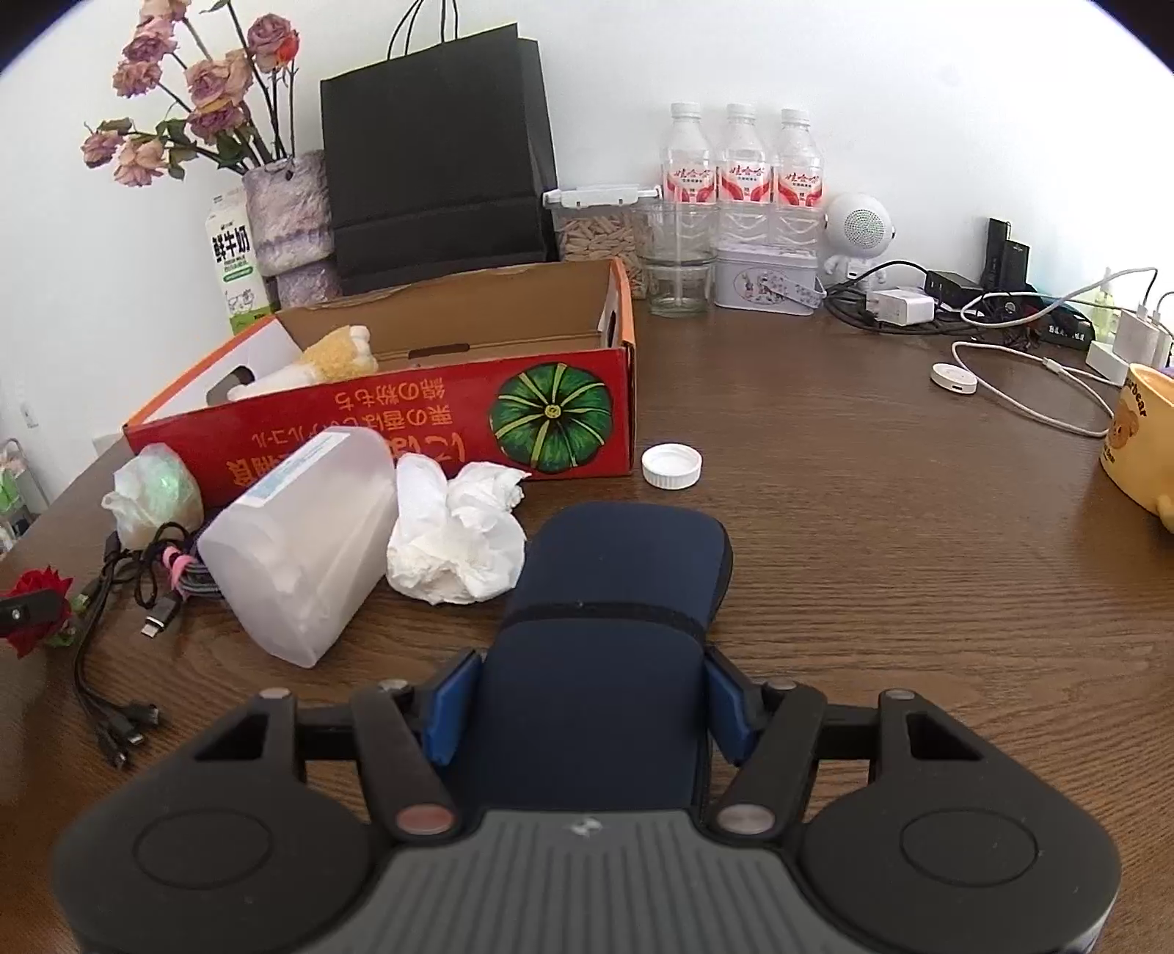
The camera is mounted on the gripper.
From the camera's viewpoint, should the plush toy be moved left or right to close the sideways gap to the white cap @ (670, 465)? Right.
A cursor meant for the plush toy was placed on the white cap @ (670, 465) by mistake. Which direction, as seen in this photo, corrects it: right or left? Left.
